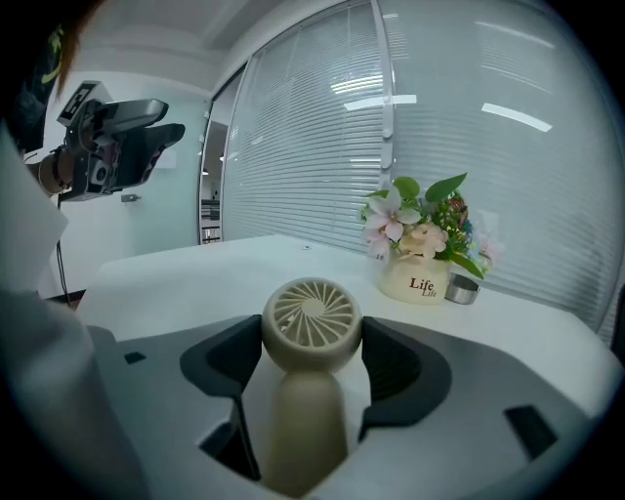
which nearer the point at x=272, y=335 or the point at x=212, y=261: point at x=272, y=335
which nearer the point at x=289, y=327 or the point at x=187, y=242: point at x=289, y=327
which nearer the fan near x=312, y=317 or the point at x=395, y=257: fan near x=312, y=317
